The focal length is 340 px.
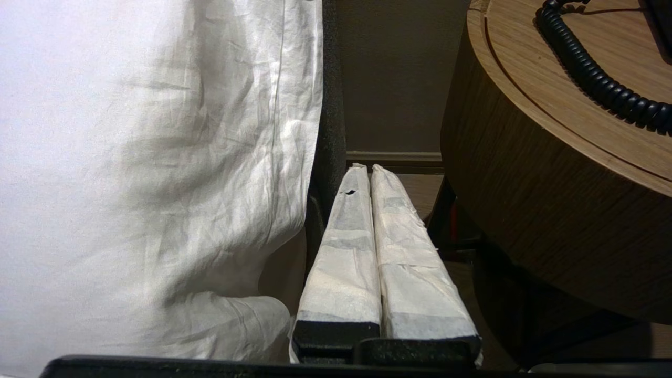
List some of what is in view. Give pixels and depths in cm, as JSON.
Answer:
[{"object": "round wooden table", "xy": [551, 209], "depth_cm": 27.4}, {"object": "white bed linen", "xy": [157, 157], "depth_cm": 18.2}]

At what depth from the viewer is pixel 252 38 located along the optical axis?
0.266 meters

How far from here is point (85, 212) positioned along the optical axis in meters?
0.159

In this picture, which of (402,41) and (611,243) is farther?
(402,41)

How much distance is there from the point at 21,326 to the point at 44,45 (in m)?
0.143

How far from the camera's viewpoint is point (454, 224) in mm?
841

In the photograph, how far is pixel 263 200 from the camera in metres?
0.236

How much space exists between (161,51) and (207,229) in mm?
107

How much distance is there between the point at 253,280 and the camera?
0.844ft

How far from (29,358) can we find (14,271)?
42 millimetres

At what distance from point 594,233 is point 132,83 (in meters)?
0.326

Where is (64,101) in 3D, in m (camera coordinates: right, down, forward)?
(-0.141, -0.047, 0.171)

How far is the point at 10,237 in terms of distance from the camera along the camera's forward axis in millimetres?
152

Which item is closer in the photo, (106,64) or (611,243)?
(106,64)

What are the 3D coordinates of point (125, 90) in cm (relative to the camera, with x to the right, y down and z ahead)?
(-11.6, -5.6, 18.2)

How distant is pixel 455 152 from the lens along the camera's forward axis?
15.01 inches

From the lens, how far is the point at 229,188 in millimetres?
223

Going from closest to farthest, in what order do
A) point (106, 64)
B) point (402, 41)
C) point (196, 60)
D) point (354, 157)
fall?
point (106, 64)
point (196, 60)
point (402, 41)
point (354, 157)
